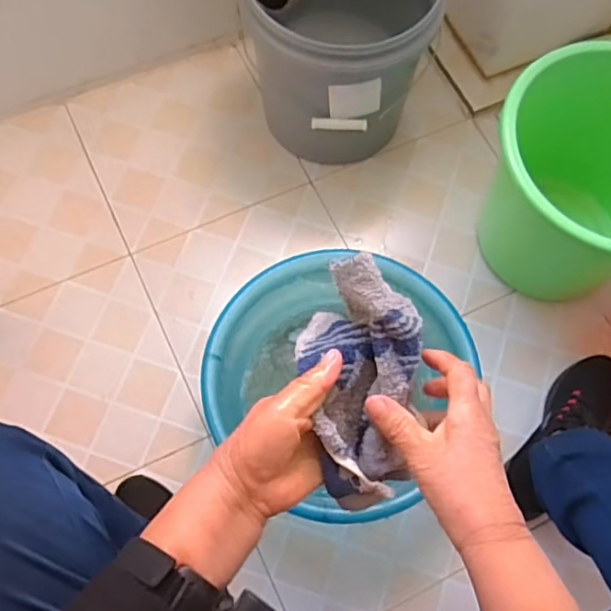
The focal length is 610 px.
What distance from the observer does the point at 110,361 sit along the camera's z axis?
85.3 cm

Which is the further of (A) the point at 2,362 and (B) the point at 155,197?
(B) the point at 155,197

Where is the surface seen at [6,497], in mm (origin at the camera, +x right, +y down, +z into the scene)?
(-192, 124, 395)

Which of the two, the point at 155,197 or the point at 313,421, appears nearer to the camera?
the point at 313,421

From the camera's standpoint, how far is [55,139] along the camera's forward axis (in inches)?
38.34

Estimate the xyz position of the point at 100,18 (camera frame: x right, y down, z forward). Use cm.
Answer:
(-29.4, -41.2, 90.1)

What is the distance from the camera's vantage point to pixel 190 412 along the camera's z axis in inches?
32.93

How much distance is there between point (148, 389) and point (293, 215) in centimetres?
33.5

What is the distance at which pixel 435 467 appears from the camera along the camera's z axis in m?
0.393

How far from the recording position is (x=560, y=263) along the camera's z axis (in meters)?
0.822

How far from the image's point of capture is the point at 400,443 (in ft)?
1.369

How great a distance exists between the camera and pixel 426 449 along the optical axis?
40.4 cm

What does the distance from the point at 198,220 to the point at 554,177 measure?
55.1 cm

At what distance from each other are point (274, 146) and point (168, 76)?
21.3 centimetres

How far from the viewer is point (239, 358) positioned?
80.4cm

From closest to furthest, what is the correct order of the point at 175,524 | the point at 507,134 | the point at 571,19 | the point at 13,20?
the point at 175,524
the point at 507,134
the point at 13,20
the point at 571,19

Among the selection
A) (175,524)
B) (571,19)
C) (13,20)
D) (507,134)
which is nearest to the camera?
(175,524)

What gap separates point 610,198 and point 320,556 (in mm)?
654

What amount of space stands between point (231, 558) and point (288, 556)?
0.397 metres

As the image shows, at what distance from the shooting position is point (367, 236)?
92.8 cm

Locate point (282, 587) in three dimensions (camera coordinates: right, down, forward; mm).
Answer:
(-28, 353, 749)

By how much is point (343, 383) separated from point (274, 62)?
0.528 m

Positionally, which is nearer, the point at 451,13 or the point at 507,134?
the point at 507,134
